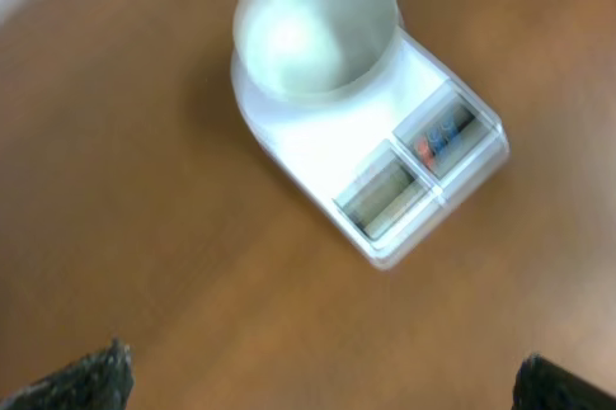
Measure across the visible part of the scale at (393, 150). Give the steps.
Actual size: about 16.0 cm
Edge pixels: (292, 180), (428, 52)
Size in pixels = sqrt((428 - 292)^2 + (180 - 52)^2) = 187 px
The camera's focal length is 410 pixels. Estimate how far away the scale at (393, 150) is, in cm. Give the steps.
Distance = focal length * actual size / size in pixels = 410 * 16.0 / 187 = 35.1 cm
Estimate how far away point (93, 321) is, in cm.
36.7
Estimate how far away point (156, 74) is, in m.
0.409
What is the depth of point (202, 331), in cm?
35.3
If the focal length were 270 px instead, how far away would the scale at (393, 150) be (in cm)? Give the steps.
Distance = focal length * actual size / size in pixels = 270 * 16.0 / 187 = 23.1 cm
